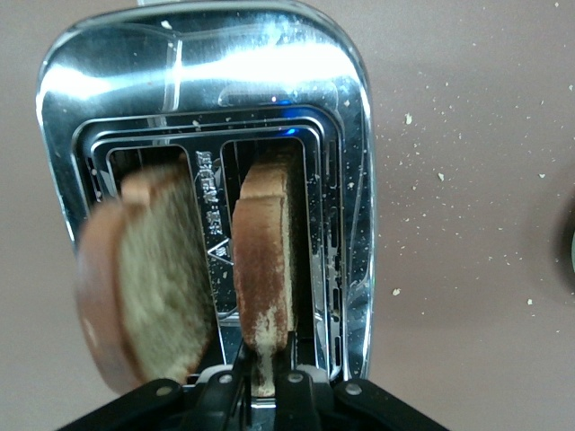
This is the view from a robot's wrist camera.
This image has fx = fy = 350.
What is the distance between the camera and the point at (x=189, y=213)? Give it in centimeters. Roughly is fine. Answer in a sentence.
Its depth is about 18 centimetres.
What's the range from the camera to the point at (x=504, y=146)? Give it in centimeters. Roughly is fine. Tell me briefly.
33 centimetres, roughly.
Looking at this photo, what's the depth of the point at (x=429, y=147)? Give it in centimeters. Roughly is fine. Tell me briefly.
Depth: 33 centimetres.
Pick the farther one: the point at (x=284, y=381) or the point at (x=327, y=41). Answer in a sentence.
The point at (x=327, y=41) is further away.
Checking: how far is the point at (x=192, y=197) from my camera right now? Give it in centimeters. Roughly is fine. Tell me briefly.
Roughly 18 centimetres from the viewpoint.
